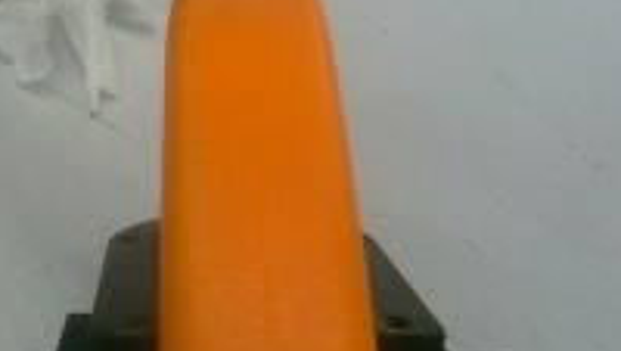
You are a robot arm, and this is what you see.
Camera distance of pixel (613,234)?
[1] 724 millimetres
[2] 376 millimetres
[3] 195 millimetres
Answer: 3
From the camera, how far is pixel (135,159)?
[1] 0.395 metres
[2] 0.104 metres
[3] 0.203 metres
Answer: 3
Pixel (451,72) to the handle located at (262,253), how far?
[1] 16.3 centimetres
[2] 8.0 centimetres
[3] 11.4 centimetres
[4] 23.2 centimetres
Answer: 1
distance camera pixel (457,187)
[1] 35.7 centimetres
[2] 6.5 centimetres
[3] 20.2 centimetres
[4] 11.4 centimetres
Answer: 3
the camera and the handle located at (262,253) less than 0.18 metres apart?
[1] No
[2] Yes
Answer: 2
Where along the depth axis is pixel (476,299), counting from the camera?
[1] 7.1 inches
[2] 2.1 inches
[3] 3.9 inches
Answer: 1
